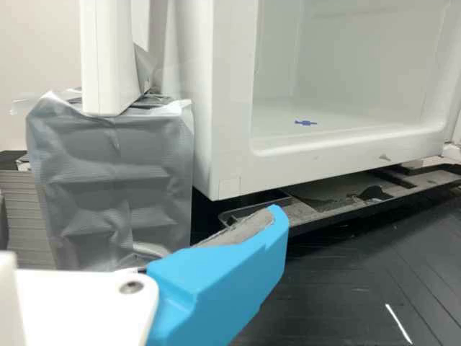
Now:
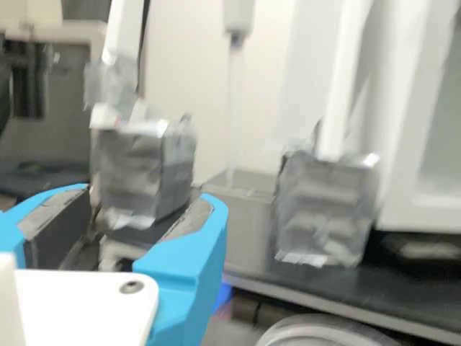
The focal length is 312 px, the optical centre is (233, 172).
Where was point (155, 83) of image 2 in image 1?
out of view
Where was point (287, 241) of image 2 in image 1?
[70, 255]
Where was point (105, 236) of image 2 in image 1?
out of view
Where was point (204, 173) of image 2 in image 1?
hidden
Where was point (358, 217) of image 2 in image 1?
[175, 196]
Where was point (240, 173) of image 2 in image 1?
hidden
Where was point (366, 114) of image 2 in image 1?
[180, 32]
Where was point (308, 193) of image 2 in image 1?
[83, 175]
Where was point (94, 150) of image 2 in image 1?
out of view
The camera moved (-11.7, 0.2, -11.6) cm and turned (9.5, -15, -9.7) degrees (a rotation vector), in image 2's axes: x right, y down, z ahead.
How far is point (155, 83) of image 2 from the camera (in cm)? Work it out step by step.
Same point in image 1: out of view, so can't triangulate
Estimated depth ≈ 120.0 cm
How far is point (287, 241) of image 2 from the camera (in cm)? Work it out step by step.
Same point in image 1: (70, 255)
Lens distortion: small
With the camera's turn undone = (70, 255) rotated by (-9.5, 15, 9.7) degrees = (143, 281)
Shift in x = 143 − 287 = -144 px
Pixels from centre = 143 − 233 = -90 px
Depth = (focal length × move right − pixels from centre × move ahead) ÷ shift = (312 × (-11.7) − (-90) × (-11.6)) ÷ (-144) = (-3650.4 − 1044) ÷ (-144) = -4694.4 ÷ (-144) = 32.6 cm
